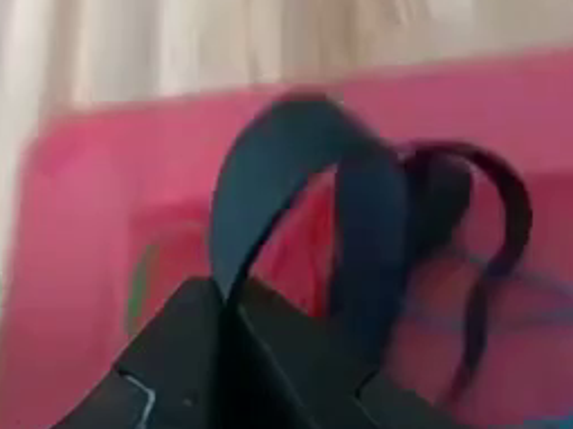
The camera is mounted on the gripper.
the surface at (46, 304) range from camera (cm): 25
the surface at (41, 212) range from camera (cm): 25
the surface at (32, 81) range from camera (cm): 34
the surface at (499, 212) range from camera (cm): 26
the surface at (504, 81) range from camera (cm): 22
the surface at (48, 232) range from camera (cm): 26
